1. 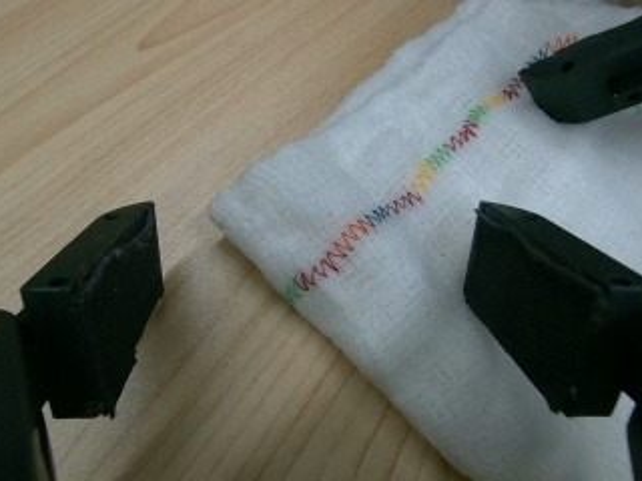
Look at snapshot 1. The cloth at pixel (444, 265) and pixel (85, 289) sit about 7.3 cm from each other.
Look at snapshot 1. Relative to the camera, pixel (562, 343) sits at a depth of 7.3 cm.
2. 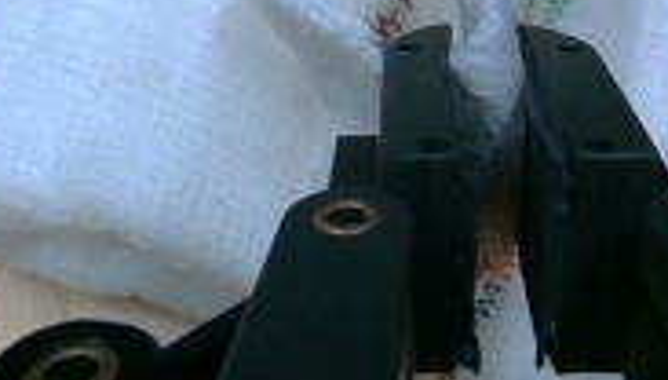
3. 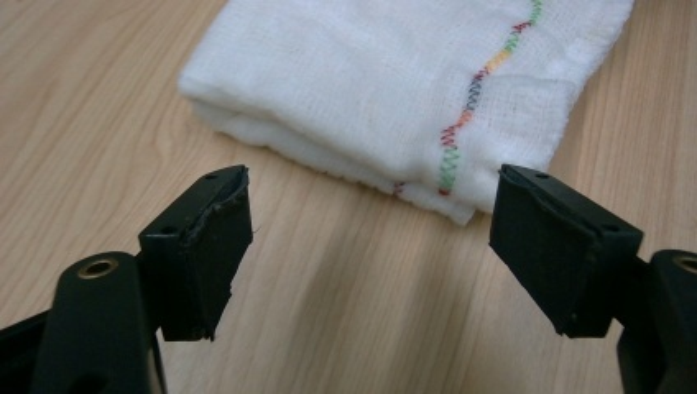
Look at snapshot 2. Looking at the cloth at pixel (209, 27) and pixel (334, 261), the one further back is the cloth at pixel (209, 27).
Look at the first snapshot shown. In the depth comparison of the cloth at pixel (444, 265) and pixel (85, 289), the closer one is pixel (85, 289).
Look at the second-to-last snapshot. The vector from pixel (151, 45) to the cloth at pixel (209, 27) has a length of 1.0 cm.
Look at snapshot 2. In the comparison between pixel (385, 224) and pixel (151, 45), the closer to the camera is pixel (385, 224).
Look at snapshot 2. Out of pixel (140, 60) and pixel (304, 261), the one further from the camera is pixel (140, 60).
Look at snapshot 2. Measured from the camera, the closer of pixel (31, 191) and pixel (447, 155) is pixel (447, 155).
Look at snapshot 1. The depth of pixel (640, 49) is 10.9 cm.
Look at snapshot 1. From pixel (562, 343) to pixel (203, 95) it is 11.0 cm.
